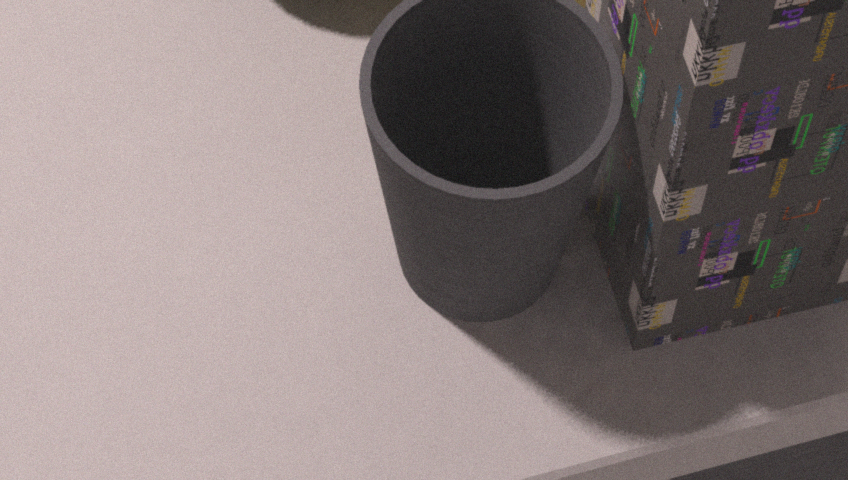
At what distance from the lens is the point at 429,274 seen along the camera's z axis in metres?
0.60

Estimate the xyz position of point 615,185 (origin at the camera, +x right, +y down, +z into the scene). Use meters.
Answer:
(0.054, -0.015, 0.594)

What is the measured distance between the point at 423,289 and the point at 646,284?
0.229 feet

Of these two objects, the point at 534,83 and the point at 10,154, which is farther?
the point at 10,154

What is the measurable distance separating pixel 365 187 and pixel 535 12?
9.8 cm

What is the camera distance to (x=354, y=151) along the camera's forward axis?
0.65m

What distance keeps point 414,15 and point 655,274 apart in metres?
0.10

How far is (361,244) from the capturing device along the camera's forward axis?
25.05 inches

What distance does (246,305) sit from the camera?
62.6 centimetres

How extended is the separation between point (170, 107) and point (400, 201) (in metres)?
0.12

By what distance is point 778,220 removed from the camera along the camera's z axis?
56.7 centimetres

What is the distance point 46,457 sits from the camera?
603 millimetres

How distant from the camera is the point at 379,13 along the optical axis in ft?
2.21

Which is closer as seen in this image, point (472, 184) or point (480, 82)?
point (480, 82)

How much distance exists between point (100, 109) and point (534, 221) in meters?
0.17

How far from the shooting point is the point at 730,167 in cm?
53.2

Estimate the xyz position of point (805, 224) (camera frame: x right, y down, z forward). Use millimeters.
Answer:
(103, -4, 573)

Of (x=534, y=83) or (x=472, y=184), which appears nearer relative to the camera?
(x=534, y=83)

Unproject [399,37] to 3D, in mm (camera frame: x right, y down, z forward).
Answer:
(-7, -54, 568)

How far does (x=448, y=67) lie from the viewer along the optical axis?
59.4 centimetres

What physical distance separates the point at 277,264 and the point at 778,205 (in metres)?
0.16
